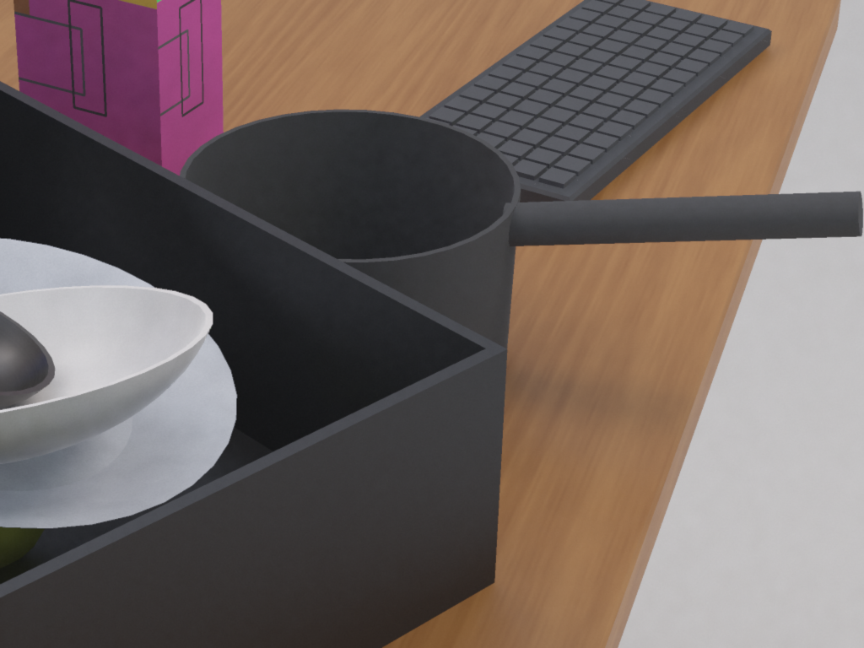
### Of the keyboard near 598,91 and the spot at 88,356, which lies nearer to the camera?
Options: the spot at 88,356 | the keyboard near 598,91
the spot at 88,356

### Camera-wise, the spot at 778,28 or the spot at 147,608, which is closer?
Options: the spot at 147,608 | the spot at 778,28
the spot at 147,608

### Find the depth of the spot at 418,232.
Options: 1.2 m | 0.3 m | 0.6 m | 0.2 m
1.2 m

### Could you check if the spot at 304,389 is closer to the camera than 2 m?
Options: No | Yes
Yes

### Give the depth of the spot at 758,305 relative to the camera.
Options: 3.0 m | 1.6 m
3.0 m

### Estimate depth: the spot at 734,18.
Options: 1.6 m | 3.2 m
1.6 m

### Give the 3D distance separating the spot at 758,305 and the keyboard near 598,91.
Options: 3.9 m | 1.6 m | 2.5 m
1.6 m

